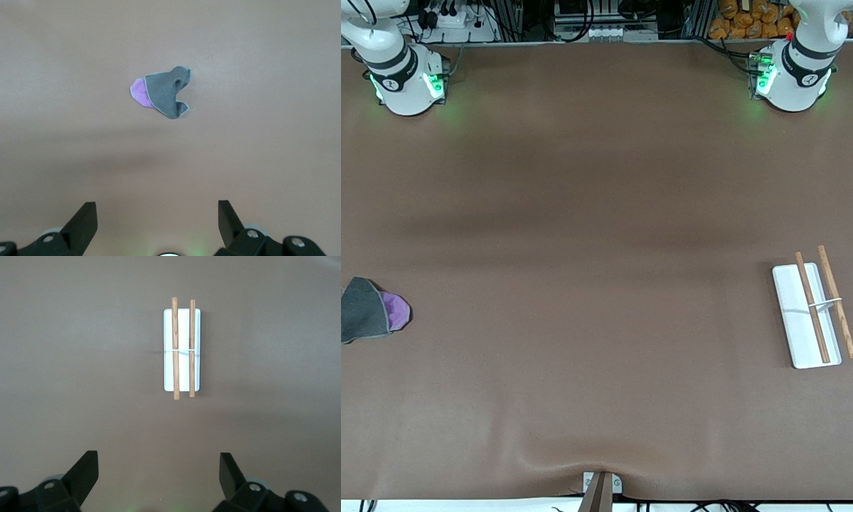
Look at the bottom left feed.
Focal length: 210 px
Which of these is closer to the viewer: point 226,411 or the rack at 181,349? rack at 181,349
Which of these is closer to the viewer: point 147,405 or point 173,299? point 173,299
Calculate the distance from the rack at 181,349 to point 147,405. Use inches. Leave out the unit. 8.3
